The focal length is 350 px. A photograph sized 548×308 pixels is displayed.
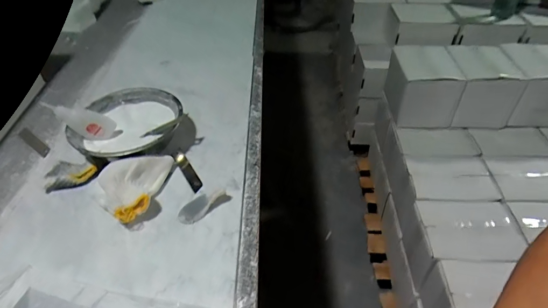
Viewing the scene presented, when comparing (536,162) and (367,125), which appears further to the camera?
(367,125)

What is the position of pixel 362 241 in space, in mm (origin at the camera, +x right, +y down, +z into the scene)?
(337, 335, 1341)

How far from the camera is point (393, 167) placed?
3.813 feet

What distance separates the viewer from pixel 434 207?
37.40 inches

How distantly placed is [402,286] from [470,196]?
32.0 cm

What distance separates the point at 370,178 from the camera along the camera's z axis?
1.501m

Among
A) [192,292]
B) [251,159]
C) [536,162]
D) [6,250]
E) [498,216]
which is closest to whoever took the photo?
[192,292]

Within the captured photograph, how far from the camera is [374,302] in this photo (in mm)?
1271

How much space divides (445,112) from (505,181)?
10.91 inches

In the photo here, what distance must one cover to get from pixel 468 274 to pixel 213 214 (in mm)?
621

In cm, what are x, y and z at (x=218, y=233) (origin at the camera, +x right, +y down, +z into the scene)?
(-7.0, 10.1, 44.2)

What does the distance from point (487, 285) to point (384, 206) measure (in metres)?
0.523

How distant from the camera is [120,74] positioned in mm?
781

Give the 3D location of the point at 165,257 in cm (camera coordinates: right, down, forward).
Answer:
(-12.9, 12.2, 41.6)

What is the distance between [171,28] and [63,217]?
62.6cm

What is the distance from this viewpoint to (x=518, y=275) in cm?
31.0

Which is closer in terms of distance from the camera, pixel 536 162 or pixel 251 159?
pixel 251 159

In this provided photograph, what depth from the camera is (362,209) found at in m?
1.532

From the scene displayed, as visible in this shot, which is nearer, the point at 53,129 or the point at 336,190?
the point at 53,129

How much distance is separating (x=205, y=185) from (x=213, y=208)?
0.044 metres

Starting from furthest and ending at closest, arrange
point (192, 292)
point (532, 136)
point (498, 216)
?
point (532, 136) → point (498, 216) → point (192, 292)

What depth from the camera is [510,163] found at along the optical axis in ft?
3.507

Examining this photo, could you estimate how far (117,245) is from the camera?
1.405ft
